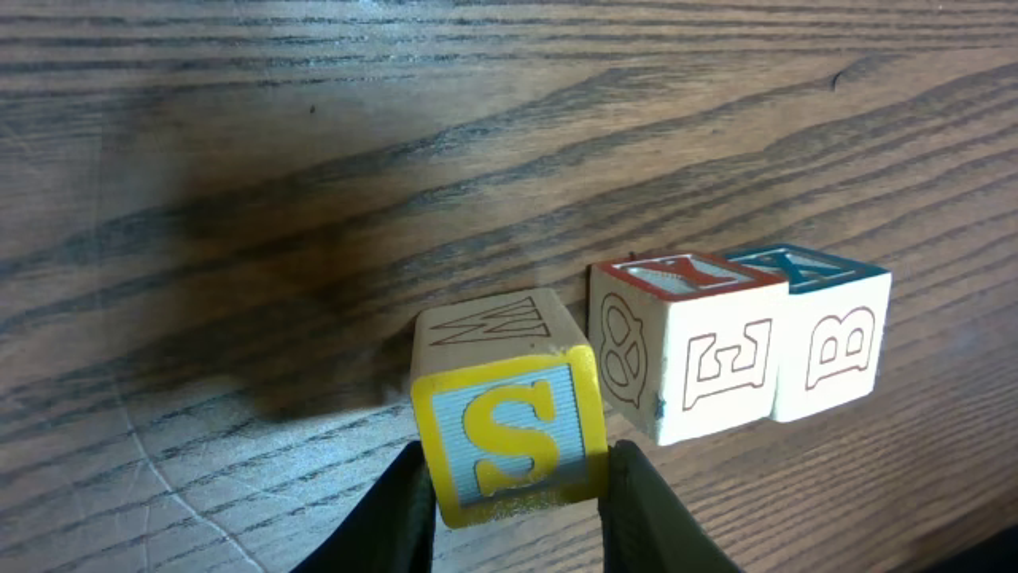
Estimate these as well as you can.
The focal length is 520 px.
Prompt: Any idea how wide the block at <503, 371> is? Tell me briefly.
Response: Something like 2.9 cm.

Prompt: Give me the range from the camera to the block at <503, 371>. Tell me briefly.
Response: About 8.1 cm.

Prompt: Work out how long the block at <503, 371> is. Tell me briefly.
Response: Looks like 4.1 cm.

